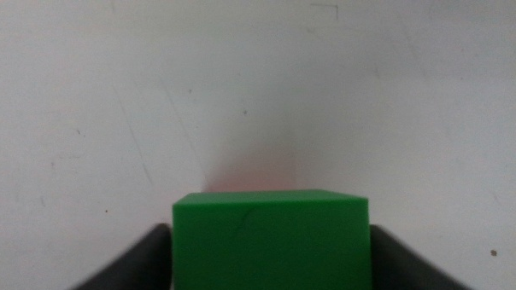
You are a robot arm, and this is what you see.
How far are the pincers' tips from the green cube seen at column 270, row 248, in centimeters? 1.7 cm
